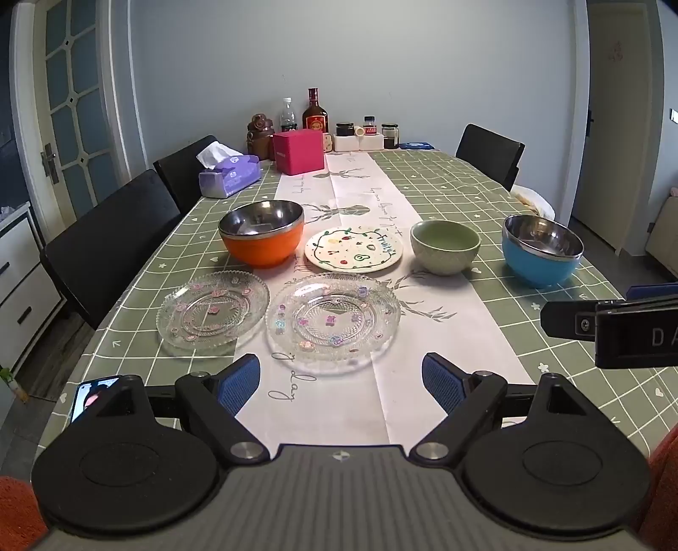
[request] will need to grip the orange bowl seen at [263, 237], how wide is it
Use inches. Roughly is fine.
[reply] ~4 inches
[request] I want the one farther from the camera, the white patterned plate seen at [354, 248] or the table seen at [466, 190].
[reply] the table
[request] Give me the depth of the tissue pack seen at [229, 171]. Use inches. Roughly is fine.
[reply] ~29 inches
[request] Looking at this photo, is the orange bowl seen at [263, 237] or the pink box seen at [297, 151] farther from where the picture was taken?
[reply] the pink box
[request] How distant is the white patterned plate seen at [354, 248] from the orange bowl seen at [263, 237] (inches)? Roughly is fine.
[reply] ~6 inches
